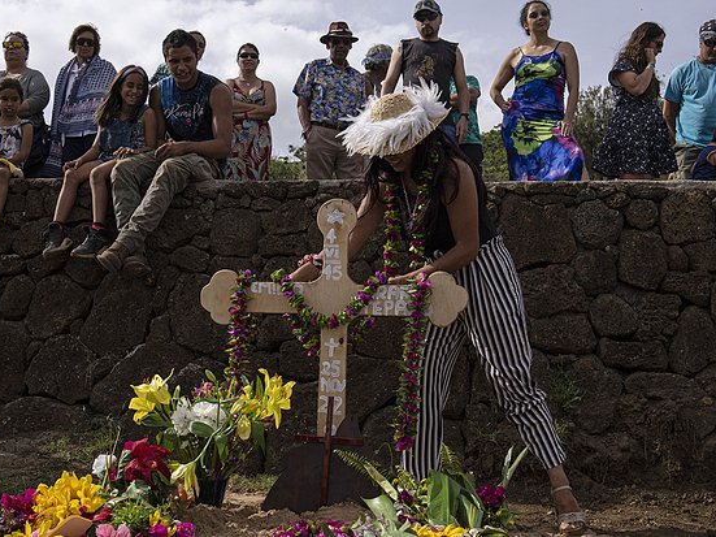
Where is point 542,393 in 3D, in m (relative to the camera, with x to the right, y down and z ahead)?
(0.81, 0.55, 4.37)

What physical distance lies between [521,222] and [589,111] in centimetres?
1128

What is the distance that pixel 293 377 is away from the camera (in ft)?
20.1

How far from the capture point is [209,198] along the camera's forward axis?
6.38 metres

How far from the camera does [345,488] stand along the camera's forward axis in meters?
3.70

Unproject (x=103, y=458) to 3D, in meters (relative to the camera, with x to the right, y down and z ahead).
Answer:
(-0.88, 0.66, 3.41)

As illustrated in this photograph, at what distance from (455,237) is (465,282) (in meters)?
0.24

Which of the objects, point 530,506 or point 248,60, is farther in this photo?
point 248,60

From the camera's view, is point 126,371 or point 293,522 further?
point 126,371

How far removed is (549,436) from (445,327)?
26.2 inches

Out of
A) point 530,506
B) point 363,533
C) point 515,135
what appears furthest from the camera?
point 515,135

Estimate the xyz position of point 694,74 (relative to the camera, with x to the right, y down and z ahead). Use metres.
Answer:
(2.32, -1.33, 6.83)

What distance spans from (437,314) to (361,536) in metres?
1.27

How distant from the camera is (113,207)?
20.9 feet

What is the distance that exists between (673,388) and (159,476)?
353 centimetres

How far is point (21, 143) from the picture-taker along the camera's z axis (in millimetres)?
6941

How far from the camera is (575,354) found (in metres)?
5.94

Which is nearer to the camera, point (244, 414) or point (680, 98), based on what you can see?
point (244, 414)

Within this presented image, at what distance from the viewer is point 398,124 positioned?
402 cm

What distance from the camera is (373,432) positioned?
5.99 metres

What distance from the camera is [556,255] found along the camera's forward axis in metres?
6.01

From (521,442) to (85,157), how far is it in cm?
334

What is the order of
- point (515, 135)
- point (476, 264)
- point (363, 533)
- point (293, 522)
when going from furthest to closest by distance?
1. point (515, 135)
2. point (476, 264)
3. point (293, 522)
4. point (363, 533)
